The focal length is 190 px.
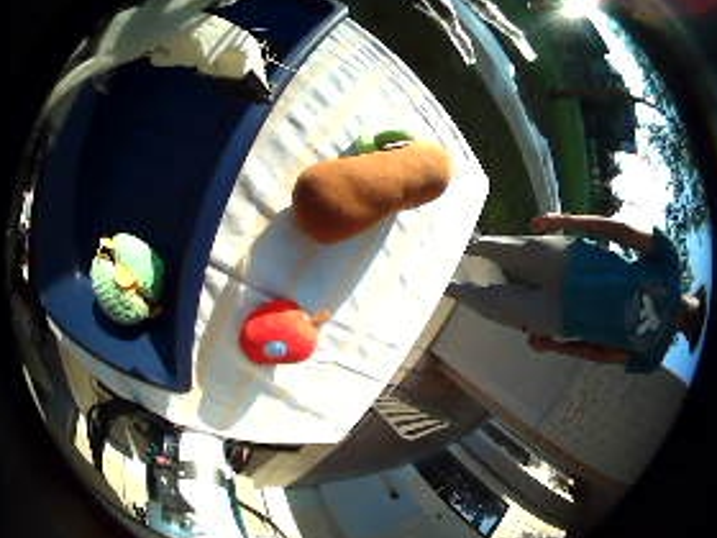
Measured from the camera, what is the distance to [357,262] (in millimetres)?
266

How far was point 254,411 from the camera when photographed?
255 mm

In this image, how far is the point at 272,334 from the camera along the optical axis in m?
0.172

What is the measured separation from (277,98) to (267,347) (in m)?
0.210

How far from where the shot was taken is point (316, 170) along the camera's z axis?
0.499 ft

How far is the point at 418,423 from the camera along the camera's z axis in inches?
18.57

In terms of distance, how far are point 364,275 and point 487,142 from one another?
1.995m

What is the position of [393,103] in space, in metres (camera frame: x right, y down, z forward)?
(0.052, -0.240, 0.221)

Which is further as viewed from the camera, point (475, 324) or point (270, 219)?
point (475, 324)

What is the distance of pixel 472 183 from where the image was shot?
0.341 m

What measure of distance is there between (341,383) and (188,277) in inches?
11.96

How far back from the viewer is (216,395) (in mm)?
219

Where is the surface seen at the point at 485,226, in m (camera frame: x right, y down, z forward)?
(1.210, -0.383, 1.609)

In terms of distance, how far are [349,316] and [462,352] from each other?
5.516 feet

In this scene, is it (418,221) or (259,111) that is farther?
(418,221)

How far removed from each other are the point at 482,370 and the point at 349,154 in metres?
1.777

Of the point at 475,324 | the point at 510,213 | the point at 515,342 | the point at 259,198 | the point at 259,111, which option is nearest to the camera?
the point at 259,111

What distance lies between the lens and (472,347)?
1465mm

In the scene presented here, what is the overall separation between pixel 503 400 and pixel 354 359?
1.552 metres

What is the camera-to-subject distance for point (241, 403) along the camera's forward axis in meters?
0.242

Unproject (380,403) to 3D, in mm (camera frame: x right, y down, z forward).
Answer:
(69, 425, 542)

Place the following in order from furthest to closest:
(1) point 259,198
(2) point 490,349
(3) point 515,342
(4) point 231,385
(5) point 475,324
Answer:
(5) point 475,324 > (2) point 490,349 > (3) point 515,342 > (4) point 231,385 > (1) point 259,198

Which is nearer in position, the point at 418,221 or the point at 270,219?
the point at 270,219
